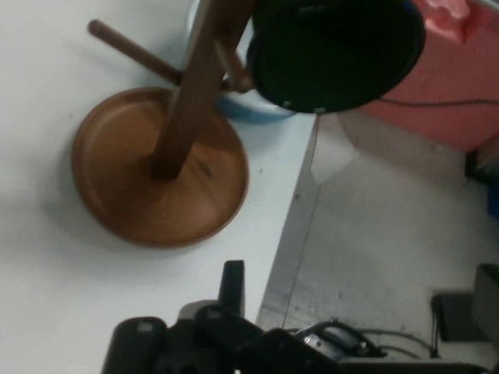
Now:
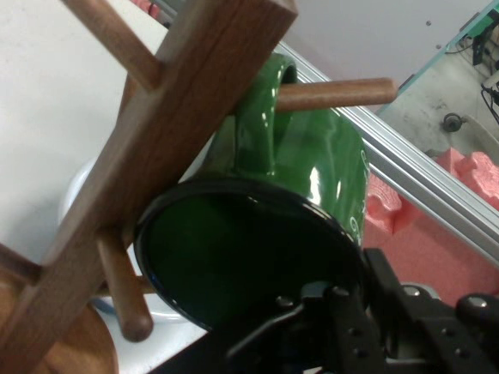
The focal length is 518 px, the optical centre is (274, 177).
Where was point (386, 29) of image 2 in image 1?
out of view
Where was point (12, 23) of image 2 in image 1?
out of view
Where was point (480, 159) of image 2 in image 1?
out of view
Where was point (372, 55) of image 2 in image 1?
out of view
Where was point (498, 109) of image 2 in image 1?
out of view
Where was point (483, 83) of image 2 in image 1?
out of view
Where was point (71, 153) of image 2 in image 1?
[168, 0]
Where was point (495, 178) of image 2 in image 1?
out of view
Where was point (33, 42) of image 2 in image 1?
out of view
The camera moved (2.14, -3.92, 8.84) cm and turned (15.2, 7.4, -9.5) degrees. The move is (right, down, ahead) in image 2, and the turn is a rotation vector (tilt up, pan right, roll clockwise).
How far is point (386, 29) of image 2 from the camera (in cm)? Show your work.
Match in image 1: out of view, so can't triangulate
Depth by eye ≈ 88.0 cm
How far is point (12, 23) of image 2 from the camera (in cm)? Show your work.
Match in image 1: out of view, so can't triangulate
Depth by eye ≈ 52.3 cm
